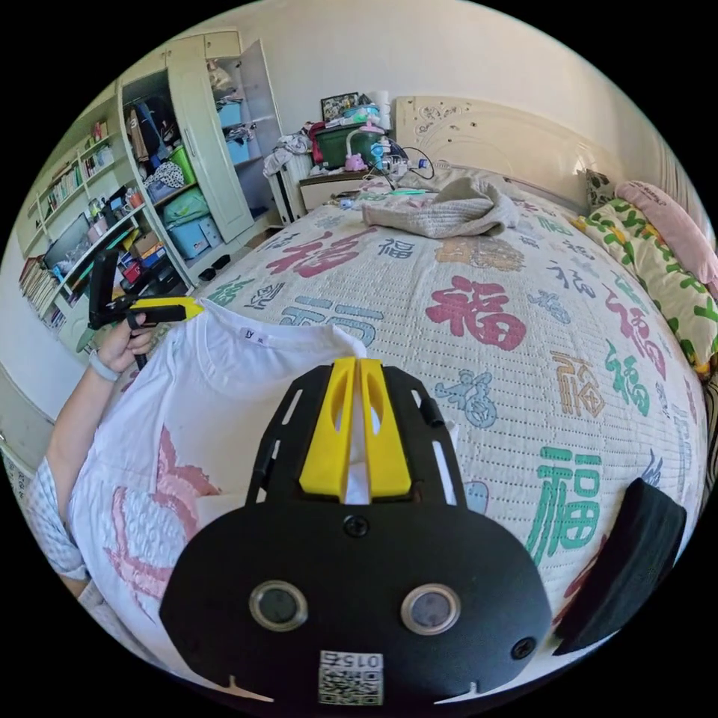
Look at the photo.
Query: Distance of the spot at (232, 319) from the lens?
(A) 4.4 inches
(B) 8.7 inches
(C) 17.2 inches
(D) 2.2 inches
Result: (B)
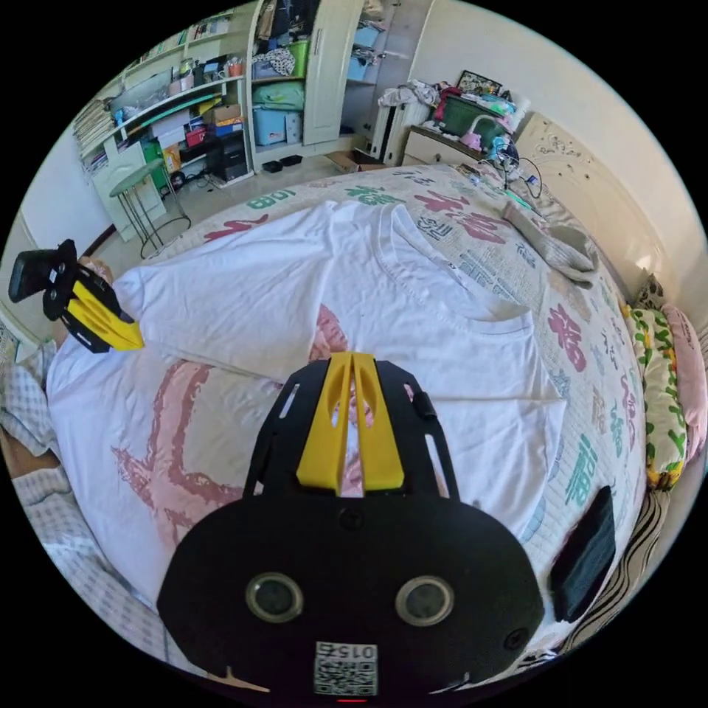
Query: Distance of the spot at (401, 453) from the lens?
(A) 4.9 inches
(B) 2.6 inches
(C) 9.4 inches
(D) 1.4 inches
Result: (B)
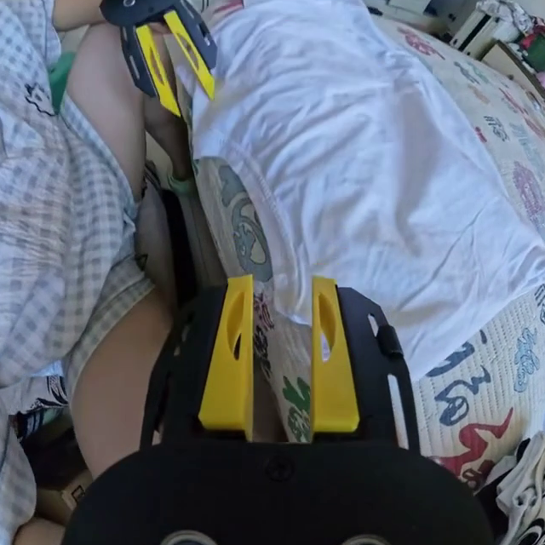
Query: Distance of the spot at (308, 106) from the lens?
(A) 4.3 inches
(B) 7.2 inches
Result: (B)
